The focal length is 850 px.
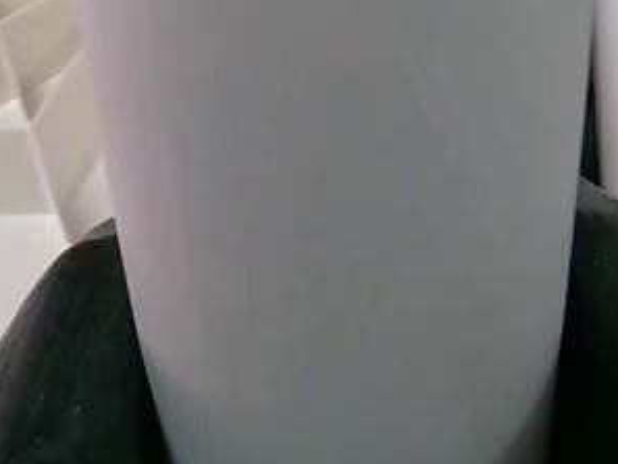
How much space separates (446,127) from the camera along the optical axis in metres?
0.054

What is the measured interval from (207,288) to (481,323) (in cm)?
1.9

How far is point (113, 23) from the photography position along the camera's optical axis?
5.5 centimetres

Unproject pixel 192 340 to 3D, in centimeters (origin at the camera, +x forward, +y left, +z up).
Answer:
(6.3, 0.9, -0.8)

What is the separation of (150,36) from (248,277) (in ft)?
0.058

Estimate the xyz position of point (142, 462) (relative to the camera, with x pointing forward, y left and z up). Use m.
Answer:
(0.066, 0.013, -0.018)

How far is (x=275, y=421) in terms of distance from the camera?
0.062 metres

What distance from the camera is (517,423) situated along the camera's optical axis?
0.218ft

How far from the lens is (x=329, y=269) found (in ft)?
0.184

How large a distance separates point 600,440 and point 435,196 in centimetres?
2.5

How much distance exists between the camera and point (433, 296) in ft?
0.188

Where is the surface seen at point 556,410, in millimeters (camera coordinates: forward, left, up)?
(70, -20, -14)

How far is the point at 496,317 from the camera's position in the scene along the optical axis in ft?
0.197

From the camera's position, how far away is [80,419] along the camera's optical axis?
58 mm

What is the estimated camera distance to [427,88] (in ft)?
0.174

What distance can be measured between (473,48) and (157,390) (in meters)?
0.036
